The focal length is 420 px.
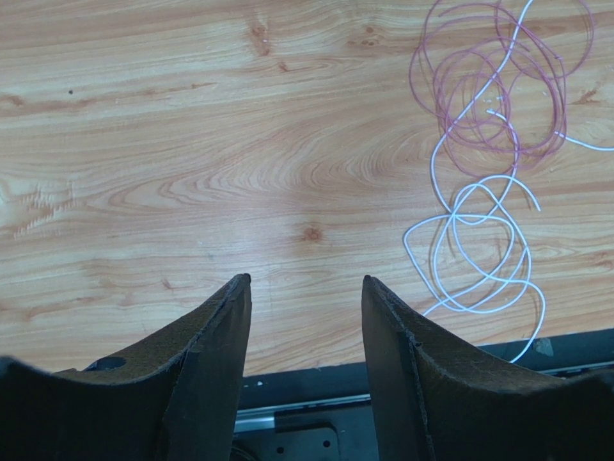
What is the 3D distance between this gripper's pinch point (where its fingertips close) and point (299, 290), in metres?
0.210

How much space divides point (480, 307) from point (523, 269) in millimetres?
49

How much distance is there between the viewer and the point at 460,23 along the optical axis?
34.8cm

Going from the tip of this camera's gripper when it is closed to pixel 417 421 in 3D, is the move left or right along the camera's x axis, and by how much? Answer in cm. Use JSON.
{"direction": "right", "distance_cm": 2.0}

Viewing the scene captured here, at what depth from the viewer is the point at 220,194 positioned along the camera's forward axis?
0.352 metres

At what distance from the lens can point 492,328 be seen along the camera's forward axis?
361 millimetres

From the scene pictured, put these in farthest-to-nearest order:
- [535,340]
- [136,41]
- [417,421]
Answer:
[535,340]
[136,41]
[417,421]

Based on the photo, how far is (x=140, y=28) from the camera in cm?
34.4

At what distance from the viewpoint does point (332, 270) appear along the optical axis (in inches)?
14.03

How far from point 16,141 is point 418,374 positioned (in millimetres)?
393

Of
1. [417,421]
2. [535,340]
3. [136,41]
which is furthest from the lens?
[535,340]

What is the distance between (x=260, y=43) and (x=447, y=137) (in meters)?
0.176

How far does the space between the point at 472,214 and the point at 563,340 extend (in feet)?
0.503

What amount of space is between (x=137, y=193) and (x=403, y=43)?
0.256 m

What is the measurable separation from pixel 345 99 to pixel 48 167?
25.6 centimetres

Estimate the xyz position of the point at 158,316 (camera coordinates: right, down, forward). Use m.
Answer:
(-0.128, 0.074, 0.355)

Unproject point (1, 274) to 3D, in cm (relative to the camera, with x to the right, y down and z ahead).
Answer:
(-26.1, 3.7, 35.1)

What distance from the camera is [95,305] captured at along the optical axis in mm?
354

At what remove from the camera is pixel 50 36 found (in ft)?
1.123

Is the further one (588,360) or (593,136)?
(588,360)

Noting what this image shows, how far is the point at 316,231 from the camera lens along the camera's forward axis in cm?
35.4

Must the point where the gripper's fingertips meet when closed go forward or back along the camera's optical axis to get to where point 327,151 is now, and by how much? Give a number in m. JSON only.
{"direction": "forward", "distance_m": 0.202}

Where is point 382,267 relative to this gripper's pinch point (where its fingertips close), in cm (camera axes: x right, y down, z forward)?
(6.5, 1.1, 20.8)

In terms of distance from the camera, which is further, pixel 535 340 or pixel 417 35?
pixel 535 340

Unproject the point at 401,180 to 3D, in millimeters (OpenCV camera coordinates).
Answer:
(81, -43, 354)

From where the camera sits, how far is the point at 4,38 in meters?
0.342

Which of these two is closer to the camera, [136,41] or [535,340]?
[136,41]
